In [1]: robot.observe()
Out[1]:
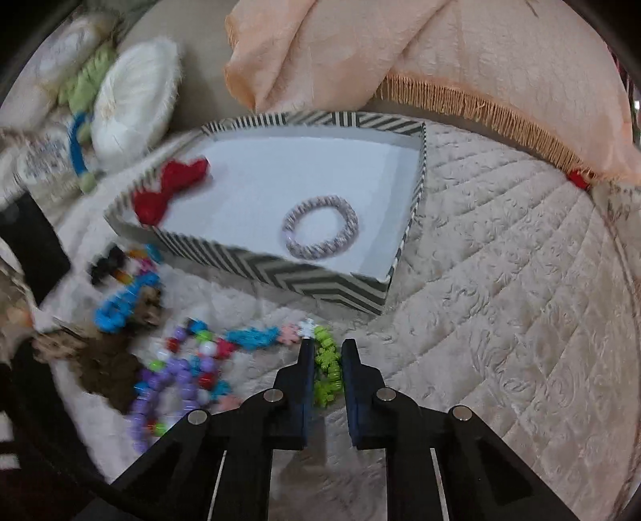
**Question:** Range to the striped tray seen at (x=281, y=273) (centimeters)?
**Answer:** 13.4

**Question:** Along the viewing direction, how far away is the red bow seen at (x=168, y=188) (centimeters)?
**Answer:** 22.9

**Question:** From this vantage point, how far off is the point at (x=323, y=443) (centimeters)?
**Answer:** 10.2

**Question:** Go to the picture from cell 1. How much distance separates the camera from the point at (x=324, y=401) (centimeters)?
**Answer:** 11.1

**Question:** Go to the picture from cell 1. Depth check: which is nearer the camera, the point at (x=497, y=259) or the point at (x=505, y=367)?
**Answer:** point at (x=505, y=367)

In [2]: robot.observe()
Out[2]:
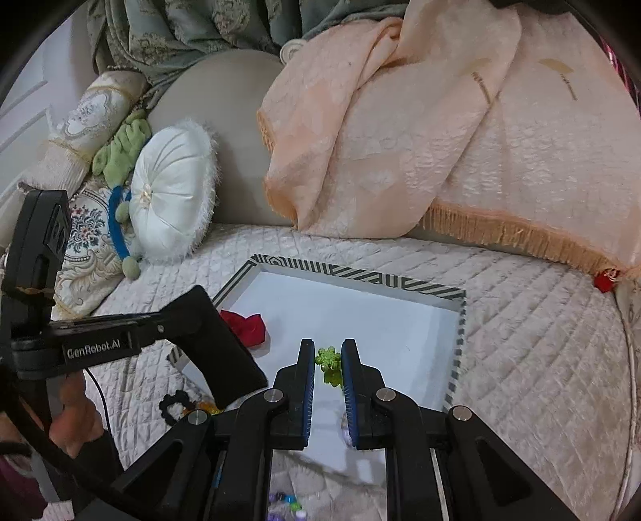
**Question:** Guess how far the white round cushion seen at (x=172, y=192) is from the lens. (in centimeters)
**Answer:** 46.0

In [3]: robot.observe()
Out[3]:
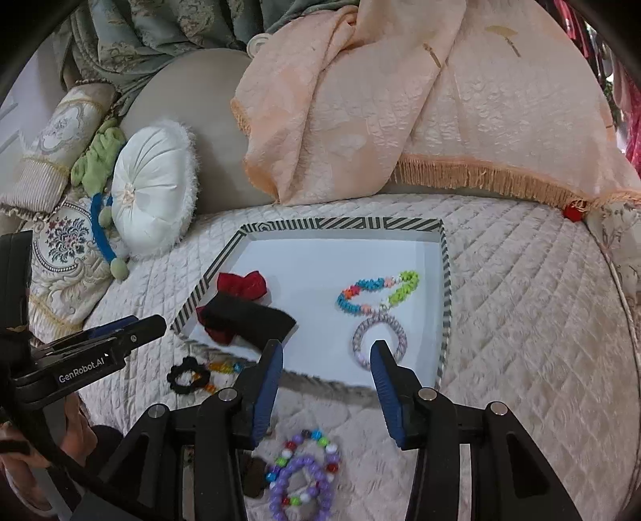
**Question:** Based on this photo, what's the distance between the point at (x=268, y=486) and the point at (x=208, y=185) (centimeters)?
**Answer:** 67.1

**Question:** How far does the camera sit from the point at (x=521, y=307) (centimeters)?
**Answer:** 21.3

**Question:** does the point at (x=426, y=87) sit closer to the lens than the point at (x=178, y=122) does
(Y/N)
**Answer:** Y.

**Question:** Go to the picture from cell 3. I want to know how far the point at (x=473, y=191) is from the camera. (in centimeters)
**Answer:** 35.8

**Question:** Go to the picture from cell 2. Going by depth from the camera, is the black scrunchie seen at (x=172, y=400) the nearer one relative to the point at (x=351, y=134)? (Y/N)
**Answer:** Y.

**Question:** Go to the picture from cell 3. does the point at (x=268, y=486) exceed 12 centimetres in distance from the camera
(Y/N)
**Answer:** Y.

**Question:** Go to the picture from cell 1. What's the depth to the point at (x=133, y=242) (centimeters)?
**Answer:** 21.4

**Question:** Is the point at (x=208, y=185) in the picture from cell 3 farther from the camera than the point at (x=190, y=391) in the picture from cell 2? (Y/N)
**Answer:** Y.

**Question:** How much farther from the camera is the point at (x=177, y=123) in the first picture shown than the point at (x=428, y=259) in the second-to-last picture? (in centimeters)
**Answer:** 13.0

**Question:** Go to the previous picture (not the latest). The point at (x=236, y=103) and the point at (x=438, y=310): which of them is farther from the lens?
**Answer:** point at (x=236, y=103)

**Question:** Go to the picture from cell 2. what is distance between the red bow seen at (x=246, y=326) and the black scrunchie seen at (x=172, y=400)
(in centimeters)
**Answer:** 15.1

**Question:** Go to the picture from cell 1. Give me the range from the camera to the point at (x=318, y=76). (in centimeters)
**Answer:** 30.3

